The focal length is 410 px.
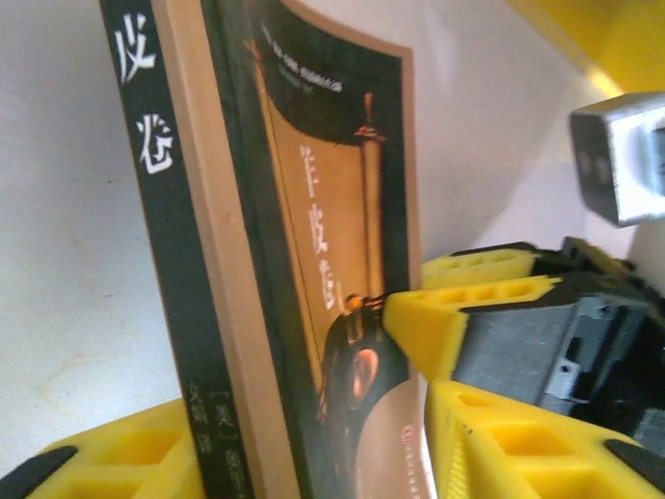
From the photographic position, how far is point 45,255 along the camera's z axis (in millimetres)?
107

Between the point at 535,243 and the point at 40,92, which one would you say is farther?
the point at 535,243

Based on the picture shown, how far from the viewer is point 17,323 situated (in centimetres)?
10.4

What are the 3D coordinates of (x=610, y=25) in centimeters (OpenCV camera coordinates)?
(23.4, -18.9, 34.2)

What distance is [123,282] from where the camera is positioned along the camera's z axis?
0.120m

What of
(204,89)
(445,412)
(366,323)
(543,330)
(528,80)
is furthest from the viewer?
(528,80)

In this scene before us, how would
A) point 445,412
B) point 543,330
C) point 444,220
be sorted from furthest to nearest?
point 444,220
point 543,330
point 445,412

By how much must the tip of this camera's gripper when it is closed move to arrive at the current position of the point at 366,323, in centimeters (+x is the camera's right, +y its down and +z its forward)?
(1.1, -0.8, 5.6)

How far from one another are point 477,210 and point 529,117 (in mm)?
93

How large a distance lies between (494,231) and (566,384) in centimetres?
13.6

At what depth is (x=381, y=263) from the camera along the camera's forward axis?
6.28 inches

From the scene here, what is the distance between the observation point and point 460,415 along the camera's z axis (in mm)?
72

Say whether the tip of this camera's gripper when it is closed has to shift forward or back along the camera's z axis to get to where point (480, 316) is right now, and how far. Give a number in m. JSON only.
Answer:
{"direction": "forward", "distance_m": 0.034}

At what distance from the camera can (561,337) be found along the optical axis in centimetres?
12.8

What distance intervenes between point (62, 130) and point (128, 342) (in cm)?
6.2

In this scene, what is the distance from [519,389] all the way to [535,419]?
0.225 feet

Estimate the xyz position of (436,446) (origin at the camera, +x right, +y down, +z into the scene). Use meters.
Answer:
(0.020, 0.039, 0.080)

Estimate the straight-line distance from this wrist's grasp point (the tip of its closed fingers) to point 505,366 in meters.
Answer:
0.065

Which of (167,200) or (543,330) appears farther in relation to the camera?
(543,330)

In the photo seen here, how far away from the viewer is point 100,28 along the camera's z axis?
113mm

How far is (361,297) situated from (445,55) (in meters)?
0.147

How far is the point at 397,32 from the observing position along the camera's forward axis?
191 mm

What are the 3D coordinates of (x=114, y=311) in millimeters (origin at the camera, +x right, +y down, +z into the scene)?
(-64, 18, 118)

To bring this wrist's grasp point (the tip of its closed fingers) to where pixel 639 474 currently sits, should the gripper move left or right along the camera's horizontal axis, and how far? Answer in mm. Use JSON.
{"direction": "right", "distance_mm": 40}

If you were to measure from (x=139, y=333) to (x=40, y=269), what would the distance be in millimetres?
32

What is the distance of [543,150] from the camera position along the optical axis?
0.299m

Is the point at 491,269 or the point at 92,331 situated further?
the point at 491,269
